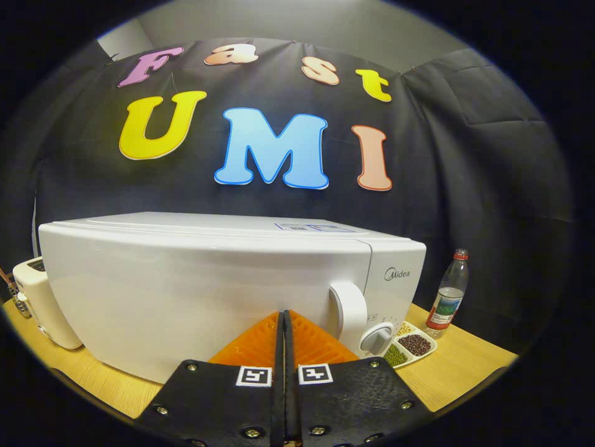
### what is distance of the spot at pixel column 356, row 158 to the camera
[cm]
Depth: 65.1 cm.

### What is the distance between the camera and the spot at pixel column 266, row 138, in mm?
Around 564 mm.

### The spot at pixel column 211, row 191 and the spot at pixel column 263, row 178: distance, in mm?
Roughly 151 mm in a straight line.

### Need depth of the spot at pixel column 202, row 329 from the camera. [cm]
It's roughly 11.8 cm from the lens.

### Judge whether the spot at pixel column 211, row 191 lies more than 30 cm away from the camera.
yep

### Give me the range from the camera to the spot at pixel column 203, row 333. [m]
That's 0.118 m.

